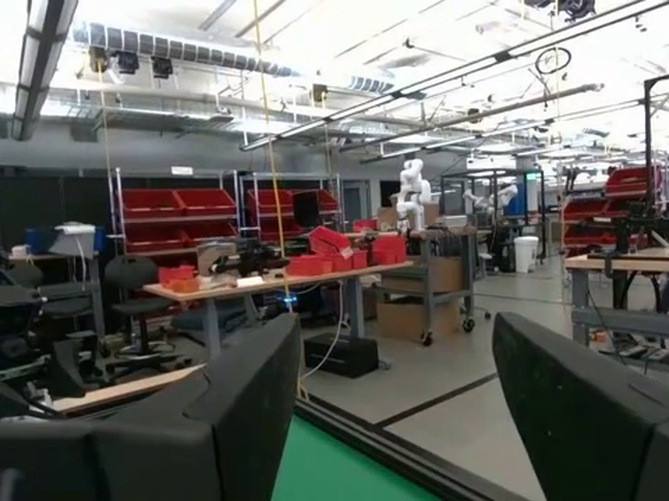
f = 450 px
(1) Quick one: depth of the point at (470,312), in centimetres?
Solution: around 374.7 centimetres
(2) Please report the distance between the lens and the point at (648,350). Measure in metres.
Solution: around 2.462 metres
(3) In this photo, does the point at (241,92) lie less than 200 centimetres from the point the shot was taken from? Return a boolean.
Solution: false
